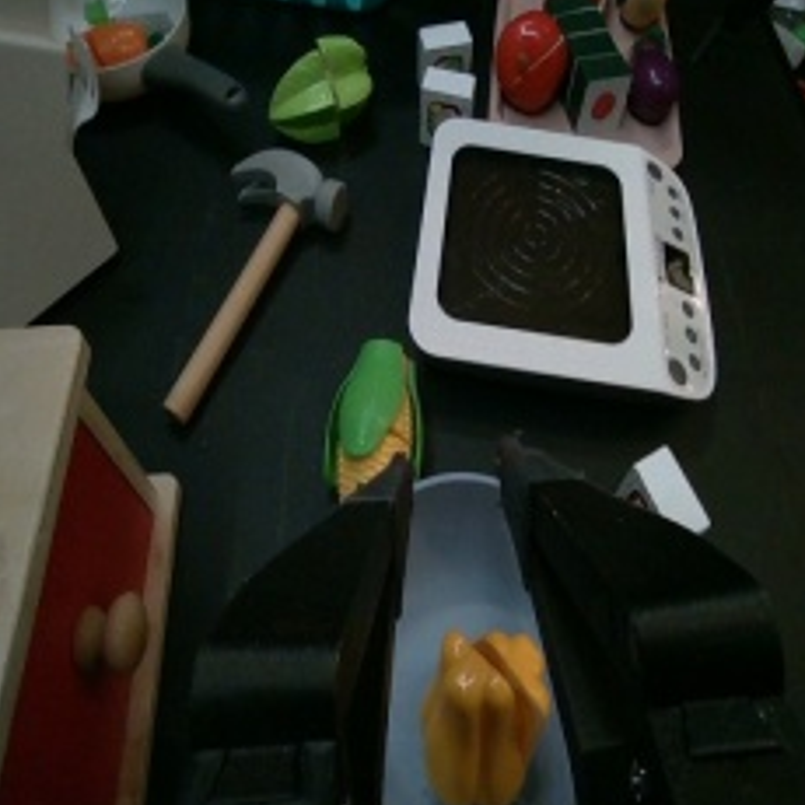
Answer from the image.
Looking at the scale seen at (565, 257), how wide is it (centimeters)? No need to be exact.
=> Best guess: 16 centimeters.
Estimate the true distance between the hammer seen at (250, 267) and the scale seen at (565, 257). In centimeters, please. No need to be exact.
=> They're about 18 centimeters apart.
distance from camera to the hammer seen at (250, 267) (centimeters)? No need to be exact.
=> The camera is 32 centimeters from the hammer seen at (250, 267).
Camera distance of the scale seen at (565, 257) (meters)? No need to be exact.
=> Somewhere near 0.31 meters.
